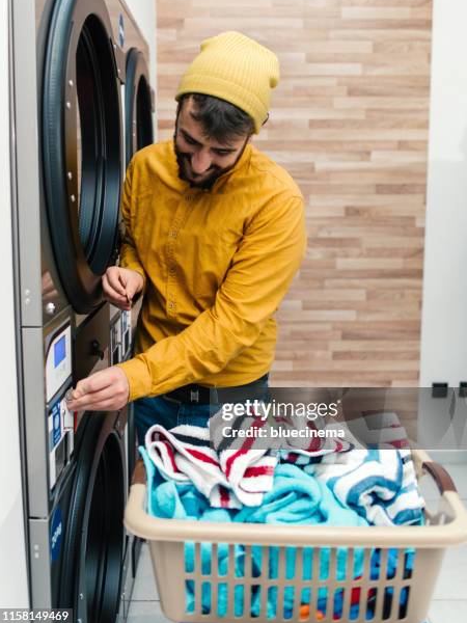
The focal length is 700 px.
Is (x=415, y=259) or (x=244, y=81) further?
(x=415, y=259)

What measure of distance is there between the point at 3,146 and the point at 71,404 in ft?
1.64

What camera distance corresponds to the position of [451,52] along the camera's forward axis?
3209 mm

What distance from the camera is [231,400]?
176 cm

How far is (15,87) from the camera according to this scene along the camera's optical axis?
1068mm

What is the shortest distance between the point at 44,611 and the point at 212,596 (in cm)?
42

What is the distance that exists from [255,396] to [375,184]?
1.80 metres

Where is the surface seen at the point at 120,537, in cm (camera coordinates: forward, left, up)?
(198, 32, -63)

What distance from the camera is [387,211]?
10.9 feet

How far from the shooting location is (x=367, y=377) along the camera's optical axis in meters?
3.47

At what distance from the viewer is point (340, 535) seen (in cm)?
88

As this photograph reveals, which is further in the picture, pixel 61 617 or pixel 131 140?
pixel 131 140

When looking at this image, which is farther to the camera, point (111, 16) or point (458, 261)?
point (458, 261)

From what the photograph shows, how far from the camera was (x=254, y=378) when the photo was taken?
5.93 feet

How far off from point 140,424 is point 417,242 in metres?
1.93

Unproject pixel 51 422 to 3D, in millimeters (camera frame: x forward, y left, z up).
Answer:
(1204, 312, -189)

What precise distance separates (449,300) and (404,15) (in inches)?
52.4

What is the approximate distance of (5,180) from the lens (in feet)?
3.45

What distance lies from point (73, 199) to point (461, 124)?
8.28ft

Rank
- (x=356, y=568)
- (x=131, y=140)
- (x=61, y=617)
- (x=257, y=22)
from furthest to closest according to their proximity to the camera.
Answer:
(x=257, y=22) > (x=131, y=140) > (x=61, y=617) > (x=356, y=568)

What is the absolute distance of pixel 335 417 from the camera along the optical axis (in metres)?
1.26

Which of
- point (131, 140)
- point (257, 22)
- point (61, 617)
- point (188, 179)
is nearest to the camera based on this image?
point (61, 617)

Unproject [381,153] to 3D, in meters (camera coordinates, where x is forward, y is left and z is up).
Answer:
(3.27, -0.69, 0.73)
